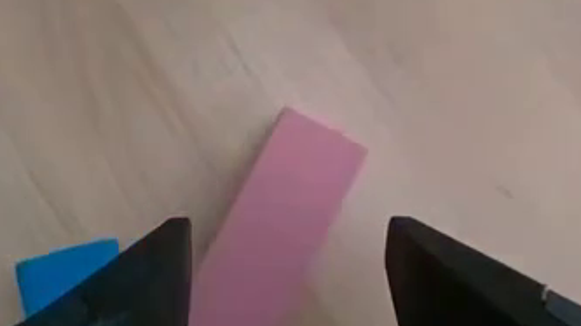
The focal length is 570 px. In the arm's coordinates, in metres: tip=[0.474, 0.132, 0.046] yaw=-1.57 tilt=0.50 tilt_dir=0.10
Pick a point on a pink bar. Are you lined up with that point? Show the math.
Pink bar: pixel (271, 251)
Going straight down, the gripper lands at: (291, 242)
Offset right in the picture ~ -0.005 m
Offset up in the picture ~ -0.002 m
Picture right, in the arm's axes = (cos(yaw), sin(yaw)) = (cos(-1.57), sin(-1.57)) = (0.001, -1.000)
Picture up, in the arm's axes = (-sin(yaw), cos(yaw)) = (1.000, 0.001)
Move = offset right * picture right + offset up * picture up = -0.005 * (0.001, -1.000) + (-0.002) * (1.000, 0.001) = (-0.002, 0.005) m
Goal = tip + move = (0.474, 0.132) + (-0.002, 0.005) = (0.472, 0.137) m
Length of the move = sqrt((-0.002)**2 + 0.005**2) = 0.005 m
Lined up (within 0.02 m)? 0.005 < 0.02, so yes
